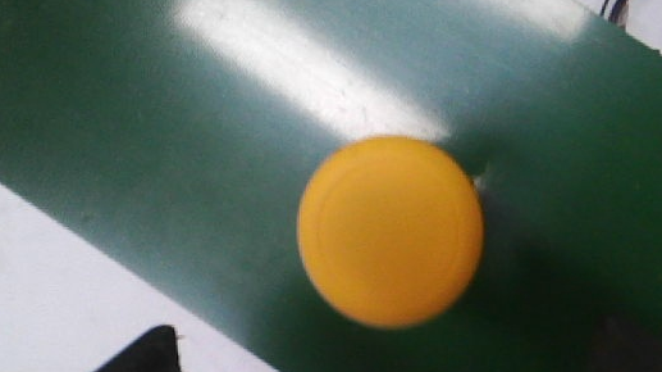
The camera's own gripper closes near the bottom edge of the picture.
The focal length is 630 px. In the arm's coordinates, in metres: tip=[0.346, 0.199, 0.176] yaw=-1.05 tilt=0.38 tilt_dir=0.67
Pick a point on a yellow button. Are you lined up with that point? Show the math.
Yellow button: at (391, 218)
Where the gripper would land: (413, 300)
Offset right in the picture ~ -0.001 m
Offset up in the picture ~ 0.027 m
Picture right, in the arm's axes = (cos(yaw), sin(yaw)) = (cos(-1.05), sin(-1.05)) = (0.498, -0.867)
Picture up, in the arm's axes = (-sin(yaw), cos(yaw)) = (0.867, 0.498)
Move = offset right * picture right + offset up * picture up = -0.001 * (0.498, -0.867) + 0.027 * (0.867, 0.498) = (0.023, 0.014) m
New position = tip + move = (0.346, 0.199) + (0.023, 0.014) = (0.369, 0.213) m
Length of the move = sqrt(0.023**2 + 0.014**2) = 0.027 m
Lined up (within 0.02 m)? 0.027 >= 0.02, so no
